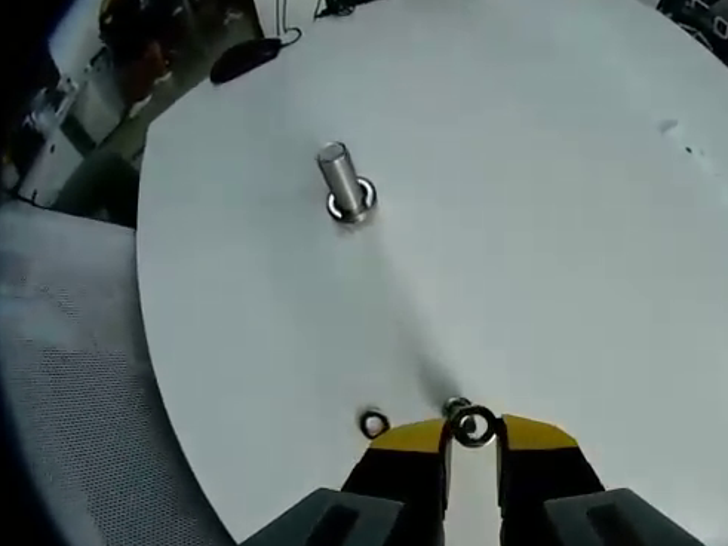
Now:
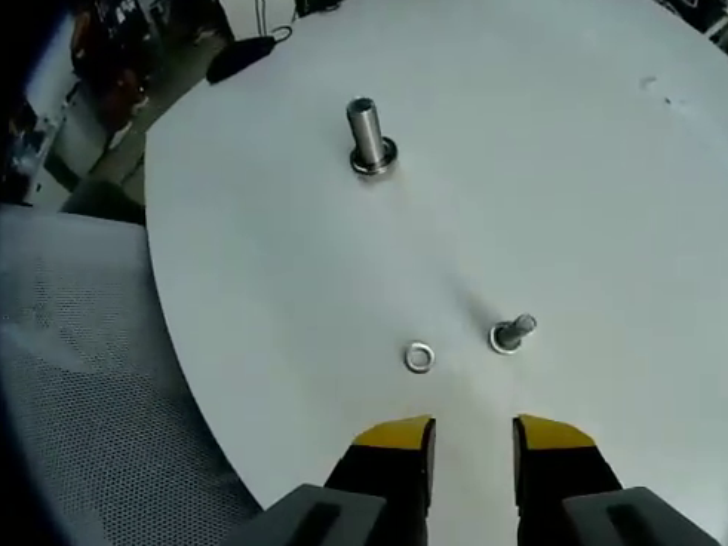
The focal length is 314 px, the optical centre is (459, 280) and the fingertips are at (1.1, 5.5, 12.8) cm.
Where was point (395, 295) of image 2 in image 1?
[356, 356]
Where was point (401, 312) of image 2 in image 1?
[360, 374]
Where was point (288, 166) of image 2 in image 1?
[268, 198]
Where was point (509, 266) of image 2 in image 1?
[479, 336]
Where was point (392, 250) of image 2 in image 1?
[358, 307]
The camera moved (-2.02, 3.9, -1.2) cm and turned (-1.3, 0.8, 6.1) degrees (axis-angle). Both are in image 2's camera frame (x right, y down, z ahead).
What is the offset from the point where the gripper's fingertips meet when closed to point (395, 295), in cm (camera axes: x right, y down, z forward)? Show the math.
Match in image 1: (356, 356)
Lens distortion: small
With the camera's turn undone = (356, 356) rotated by (1.3, -0.8, -6.1) degrees = (360, 360)
Shift in y = 360 - 295 = 65 px
Pixels from centre = 360 - 280 = 80 px
Depth = (focal length * move down - pixels from centre * move ahead) / shift = (314 * 3.9 - 80 * (-1.2)) / 65 = (1224.6 - (-96)) / 65 = 1320.6 / 65 = 20.3 cm
Right of the camera = (x - centre x) * depth / focal length = (395 - 459) * 20.3 / 314 = -4.1 cm
Down from the camera = (y - centre y) * depth / focal length = (295 - 280) * 20.3 / 314 = 1.0 cm
Offset = (right, down, depth) - fingertips = (-4.1, 1.0, 20.3) - (1.1, 5.5, 12.8) = (-5.2, -4.5, 7.5) cm
Between the fingers? no
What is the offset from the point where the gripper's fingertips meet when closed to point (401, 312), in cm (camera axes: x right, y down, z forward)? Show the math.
Match in image 1: (360, 374)
Lens distortion: too large to triangulate
Depth by eye ≈ 19.2 cm
Right of the camera = (x - centre x) * depth / focal length = (401 - 459) * 19.2 / 314 = -3.5 cm
Down from the camera = (y - centre y) * depth / focal length = (312 - 280) * 19.2 / 314 = 2.0 cm
Offset = (right, down, depth) - fingertips = (-3.5, 2.0, 19.2) - (1.1, 5.5, 12.8) = (-4.6, -3.5, 6.4) cm
Between the fingers? no
